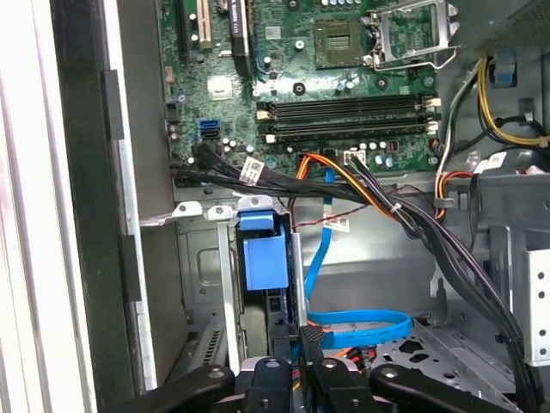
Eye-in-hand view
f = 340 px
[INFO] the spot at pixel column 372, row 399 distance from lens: 8.9 cm
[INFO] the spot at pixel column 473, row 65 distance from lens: 30.8 cm
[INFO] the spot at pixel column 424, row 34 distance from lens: 30.3 cm
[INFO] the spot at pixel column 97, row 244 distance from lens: 15.3 cm
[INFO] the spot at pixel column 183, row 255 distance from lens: 32.5 cm
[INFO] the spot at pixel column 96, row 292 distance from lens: 15.5 cm
